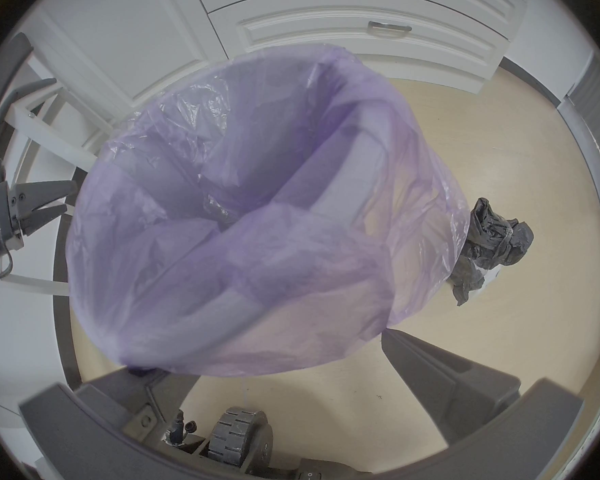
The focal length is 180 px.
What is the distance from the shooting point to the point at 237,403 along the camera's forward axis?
0.806 ft

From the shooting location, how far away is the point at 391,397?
0.22 meters

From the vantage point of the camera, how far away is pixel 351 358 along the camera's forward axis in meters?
0.25

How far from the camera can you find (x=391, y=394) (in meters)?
0.22

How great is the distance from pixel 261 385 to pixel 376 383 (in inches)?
7.89

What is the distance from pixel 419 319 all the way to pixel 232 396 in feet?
1.22

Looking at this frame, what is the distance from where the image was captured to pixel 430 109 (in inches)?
13.32

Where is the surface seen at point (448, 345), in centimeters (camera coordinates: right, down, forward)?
(26.5, 18.4, 22.6)

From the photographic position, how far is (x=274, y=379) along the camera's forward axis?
25.5 centimetres

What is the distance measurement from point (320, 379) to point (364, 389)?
78 mm

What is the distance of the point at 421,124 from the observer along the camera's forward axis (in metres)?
0.33

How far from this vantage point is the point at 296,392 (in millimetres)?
245

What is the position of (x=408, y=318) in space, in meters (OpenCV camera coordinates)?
(0.181, 0.130, 0.250)

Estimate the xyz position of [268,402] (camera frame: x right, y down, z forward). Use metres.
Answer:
(-0.056, 0.295, 0.245)

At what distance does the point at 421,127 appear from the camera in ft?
1.08

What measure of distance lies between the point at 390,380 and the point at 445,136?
534 millimetres
